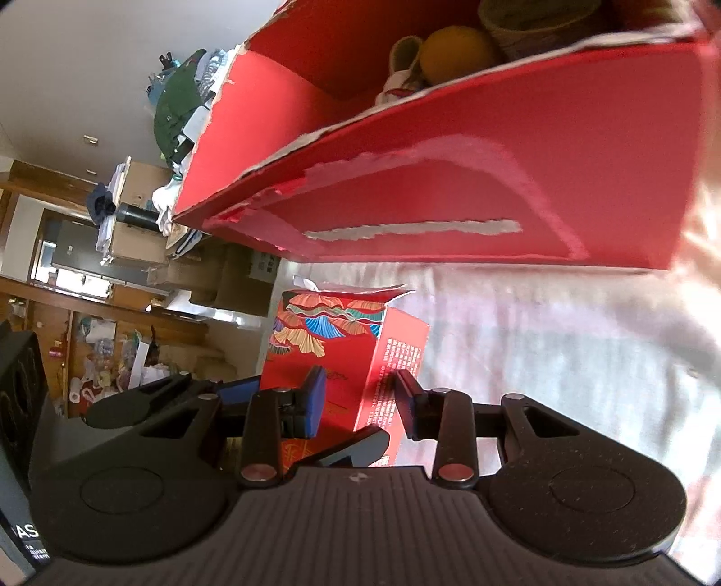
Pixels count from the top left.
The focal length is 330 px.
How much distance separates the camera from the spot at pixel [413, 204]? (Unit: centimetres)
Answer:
12.6 centimetres
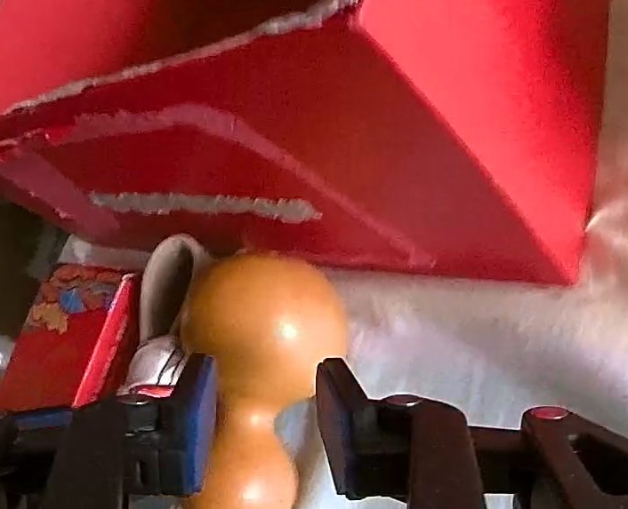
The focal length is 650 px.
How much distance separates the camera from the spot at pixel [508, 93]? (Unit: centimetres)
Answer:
15.9 centimetres
